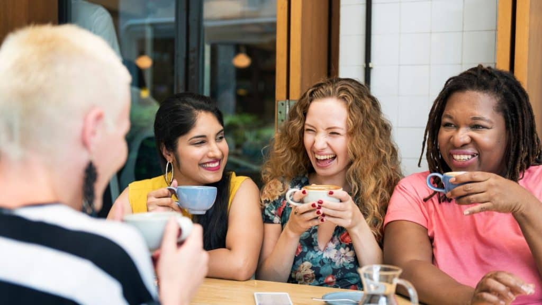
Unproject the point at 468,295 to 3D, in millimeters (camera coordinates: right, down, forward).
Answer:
(522, 377, 1473)

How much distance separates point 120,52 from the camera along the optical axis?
443 centimetres

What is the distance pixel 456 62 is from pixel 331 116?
1010 mm

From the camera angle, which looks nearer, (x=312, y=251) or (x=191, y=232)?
(x=191, y=232)

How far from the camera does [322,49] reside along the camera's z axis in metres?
2.95

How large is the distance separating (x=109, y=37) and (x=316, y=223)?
2.81m

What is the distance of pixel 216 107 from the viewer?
7.38ft

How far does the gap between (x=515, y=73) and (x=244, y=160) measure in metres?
3.30

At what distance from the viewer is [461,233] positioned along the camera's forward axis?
185 centimetres

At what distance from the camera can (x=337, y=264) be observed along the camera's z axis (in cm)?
206

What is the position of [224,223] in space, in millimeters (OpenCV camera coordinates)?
(-177, 272, 2131)

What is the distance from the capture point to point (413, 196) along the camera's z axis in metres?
1.97

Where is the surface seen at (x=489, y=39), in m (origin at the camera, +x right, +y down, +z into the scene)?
(1.07, -0.55, 2.72)

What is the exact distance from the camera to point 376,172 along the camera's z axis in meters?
2.18

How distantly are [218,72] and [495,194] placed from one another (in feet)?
12.4

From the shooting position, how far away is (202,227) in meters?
2.12

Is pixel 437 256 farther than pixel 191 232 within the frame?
Yes

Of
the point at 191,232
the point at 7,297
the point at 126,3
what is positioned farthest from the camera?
the point at 126,3

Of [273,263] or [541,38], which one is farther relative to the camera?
[541,38]

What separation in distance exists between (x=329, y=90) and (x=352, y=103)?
4.5 inches

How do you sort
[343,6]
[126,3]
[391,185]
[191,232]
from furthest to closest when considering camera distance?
1. [126,3]
2. [343,6]
3. [391,185]
4. [191,232]

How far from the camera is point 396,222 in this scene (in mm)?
1918

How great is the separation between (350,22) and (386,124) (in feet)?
2.94
